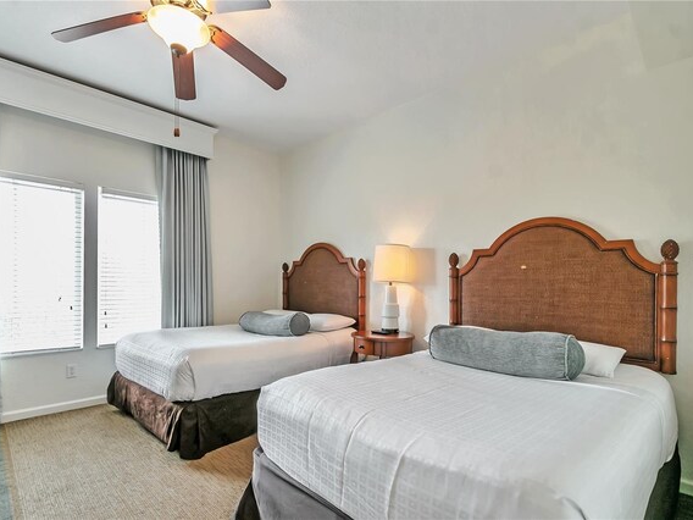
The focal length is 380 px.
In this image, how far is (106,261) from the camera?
3.51m

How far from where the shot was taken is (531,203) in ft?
8.71

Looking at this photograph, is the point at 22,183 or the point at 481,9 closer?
the point at 481,9

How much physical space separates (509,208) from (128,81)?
123 inches

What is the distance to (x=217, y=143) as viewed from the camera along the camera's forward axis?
4.29m

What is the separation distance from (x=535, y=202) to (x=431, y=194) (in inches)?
33.5

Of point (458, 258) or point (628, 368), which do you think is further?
point (458, 258)

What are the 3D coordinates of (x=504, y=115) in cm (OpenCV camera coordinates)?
(116, -106, 281)

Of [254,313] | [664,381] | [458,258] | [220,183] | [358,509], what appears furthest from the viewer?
[220,183]

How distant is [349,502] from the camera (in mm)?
1255

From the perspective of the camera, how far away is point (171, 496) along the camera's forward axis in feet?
6.65

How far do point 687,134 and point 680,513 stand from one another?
77.5 inches

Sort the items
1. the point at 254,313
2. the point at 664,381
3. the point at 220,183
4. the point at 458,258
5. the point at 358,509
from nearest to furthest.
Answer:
the point at 358,509
the point at 664,381
the point at 458,258
the point at 254,313
the point at 220,183

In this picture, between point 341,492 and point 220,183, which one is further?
point 220,183

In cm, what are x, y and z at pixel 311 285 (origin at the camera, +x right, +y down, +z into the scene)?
(-39, 28, 428)

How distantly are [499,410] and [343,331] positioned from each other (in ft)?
7.33

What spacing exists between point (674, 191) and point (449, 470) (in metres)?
2.10

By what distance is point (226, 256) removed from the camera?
4.36 meters

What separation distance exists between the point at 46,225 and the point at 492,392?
11.9 ft

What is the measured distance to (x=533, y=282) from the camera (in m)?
2.58

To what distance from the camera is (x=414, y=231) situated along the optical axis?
3357 mm

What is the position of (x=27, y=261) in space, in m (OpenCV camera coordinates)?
(-2.60, 0.01, 3.12)

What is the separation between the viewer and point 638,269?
2189 mm
